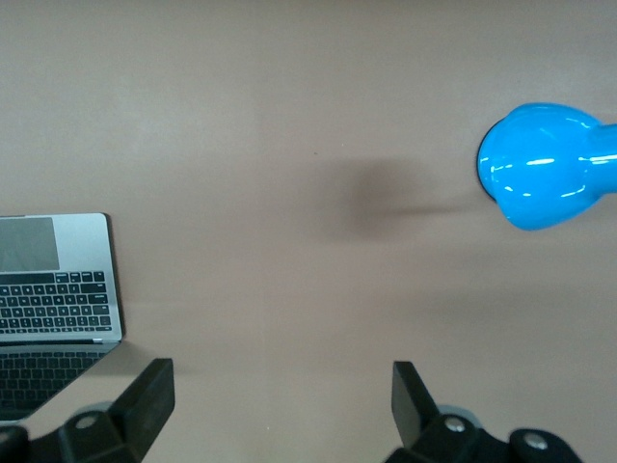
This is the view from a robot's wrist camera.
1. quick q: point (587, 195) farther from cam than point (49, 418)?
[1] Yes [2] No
2
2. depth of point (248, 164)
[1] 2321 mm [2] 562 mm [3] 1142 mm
2
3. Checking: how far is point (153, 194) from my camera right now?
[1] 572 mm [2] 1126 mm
1
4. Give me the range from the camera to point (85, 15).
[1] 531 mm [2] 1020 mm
1
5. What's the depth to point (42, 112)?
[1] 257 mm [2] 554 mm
2
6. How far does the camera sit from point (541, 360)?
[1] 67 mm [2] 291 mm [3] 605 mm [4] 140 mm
3
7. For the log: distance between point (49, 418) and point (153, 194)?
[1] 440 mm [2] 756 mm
1
